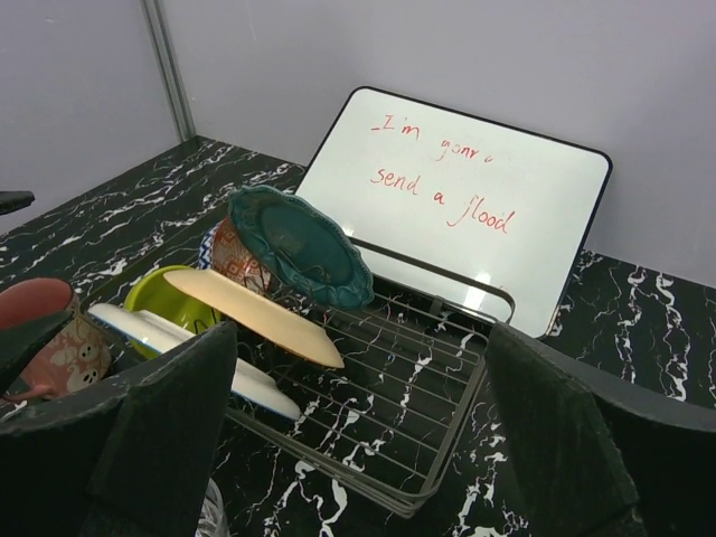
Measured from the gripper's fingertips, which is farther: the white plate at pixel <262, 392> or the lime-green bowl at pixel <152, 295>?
The lime-green bowl.

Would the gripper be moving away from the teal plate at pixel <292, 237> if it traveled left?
No.

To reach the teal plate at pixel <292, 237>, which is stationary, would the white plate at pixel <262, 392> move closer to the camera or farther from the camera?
Farther.

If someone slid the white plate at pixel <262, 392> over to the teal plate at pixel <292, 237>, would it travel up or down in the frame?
Up.

